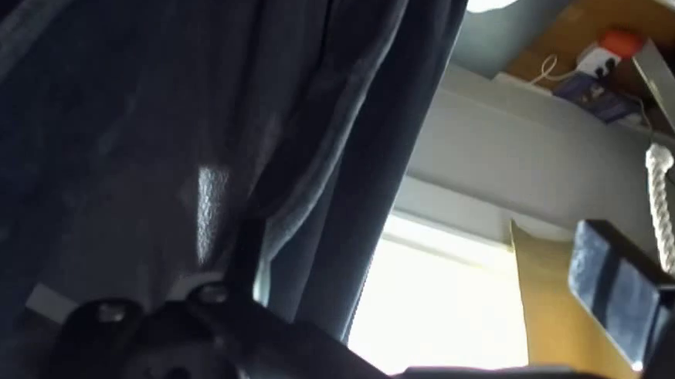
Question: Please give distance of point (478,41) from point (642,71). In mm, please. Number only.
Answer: 807

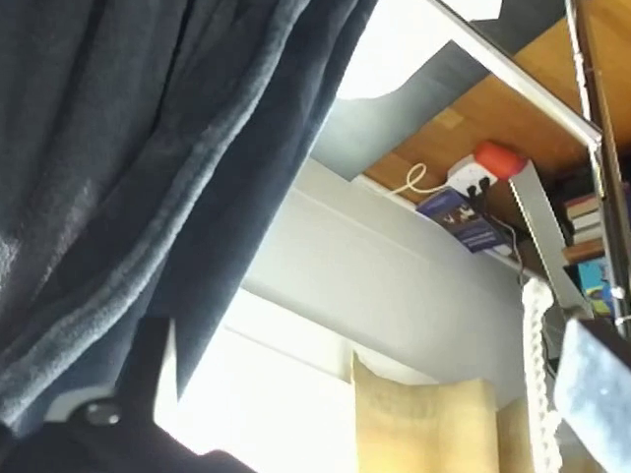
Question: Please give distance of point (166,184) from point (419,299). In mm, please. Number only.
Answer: 1587

